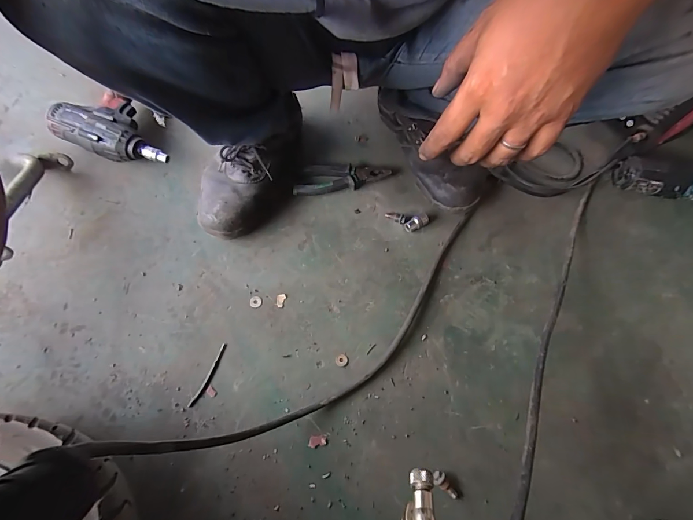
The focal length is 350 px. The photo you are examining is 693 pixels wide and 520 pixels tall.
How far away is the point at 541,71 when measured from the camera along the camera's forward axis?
21.5cm

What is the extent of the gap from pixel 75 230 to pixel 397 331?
1.807ft

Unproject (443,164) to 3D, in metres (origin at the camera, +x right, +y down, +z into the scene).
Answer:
(0.163, -0.160, 0.577)

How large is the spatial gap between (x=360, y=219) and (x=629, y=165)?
0.497 metres

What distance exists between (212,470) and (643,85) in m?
0.616

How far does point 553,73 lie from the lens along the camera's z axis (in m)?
0.214

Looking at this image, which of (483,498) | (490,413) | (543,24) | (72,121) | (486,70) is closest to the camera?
(543,24)

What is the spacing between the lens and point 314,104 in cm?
70.1

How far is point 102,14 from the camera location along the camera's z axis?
0.221 m

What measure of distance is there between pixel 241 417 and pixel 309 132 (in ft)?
1.688

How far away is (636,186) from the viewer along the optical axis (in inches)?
24.50

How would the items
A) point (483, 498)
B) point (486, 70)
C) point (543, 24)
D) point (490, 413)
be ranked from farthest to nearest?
point (490, 413) → point (483, 498) → point (486, 70) → point (543, 24)

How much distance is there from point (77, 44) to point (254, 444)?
0.459m

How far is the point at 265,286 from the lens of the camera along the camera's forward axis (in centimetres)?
55.1

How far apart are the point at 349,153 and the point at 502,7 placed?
451 mm

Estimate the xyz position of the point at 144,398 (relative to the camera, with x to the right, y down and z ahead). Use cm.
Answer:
(-28.1, 19.2, 48.1)

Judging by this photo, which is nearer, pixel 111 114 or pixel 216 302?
pixel 216 302

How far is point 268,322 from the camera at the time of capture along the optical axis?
528mm

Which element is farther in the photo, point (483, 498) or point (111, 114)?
point (111, 114)

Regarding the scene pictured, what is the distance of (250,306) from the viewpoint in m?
0.536

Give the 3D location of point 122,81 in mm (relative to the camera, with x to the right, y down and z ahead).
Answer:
(-184, -147, 284)

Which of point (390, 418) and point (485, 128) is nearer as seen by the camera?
point (485, 128)

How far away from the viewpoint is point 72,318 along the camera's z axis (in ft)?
1.691
